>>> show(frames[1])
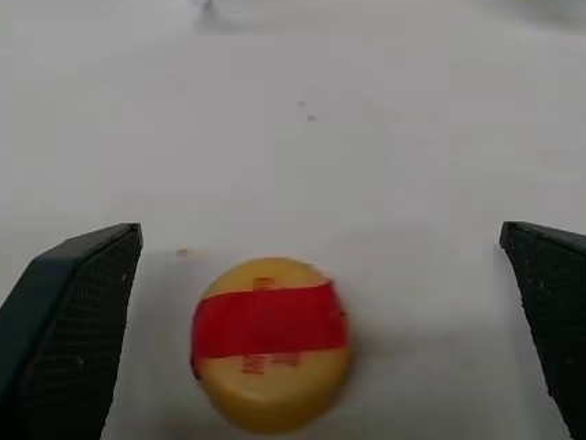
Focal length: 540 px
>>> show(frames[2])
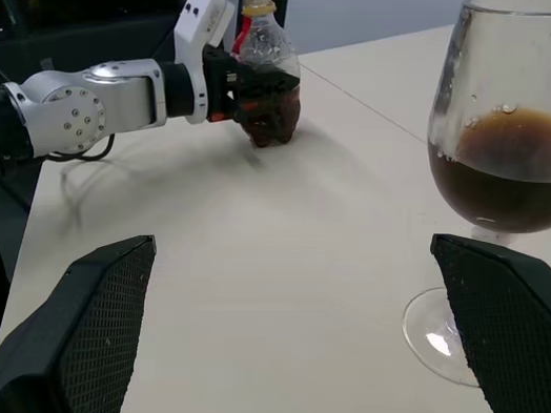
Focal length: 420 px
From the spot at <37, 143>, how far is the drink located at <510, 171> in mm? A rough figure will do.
It's about 316 millimetres.
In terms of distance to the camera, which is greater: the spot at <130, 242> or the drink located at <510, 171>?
It's the drink located at <510, 171>.
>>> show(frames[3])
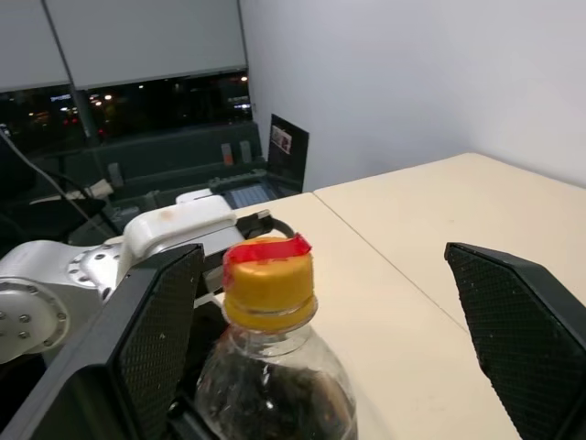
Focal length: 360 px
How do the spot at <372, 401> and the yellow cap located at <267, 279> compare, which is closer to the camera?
It looks like the yellow cap located at <267, 279> is nearer.
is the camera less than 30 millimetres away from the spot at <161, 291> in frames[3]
No.
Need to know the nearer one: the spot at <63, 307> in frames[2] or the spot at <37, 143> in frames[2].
Should be the spot at <63, 307> in frames[2].
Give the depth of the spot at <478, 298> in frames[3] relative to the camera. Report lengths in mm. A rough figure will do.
Looks like 87 millimetres.
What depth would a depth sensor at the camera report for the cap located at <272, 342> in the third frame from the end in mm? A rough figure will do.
About 90 millimetres.
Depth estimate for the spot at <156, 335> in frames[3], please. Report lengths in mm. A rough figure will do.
Roughly 70 millimetres.
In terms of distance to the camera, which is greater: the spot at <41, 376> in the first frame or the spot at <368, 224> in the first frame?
The spot at <368, 224> in the first frame is further away.
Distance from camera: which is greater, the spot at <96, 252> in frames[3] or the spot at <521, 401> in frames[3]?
The spot at <96, 252> in frames[3].
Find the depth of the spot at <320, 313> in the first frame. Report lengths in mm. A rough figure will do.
Maybe 93 millimetres.
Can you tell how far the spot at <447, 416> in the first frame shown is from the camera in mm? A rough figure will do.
94 millimetres, roughly.
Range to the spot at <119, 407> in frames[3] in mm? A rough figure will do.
The depth is 59 millimetres.
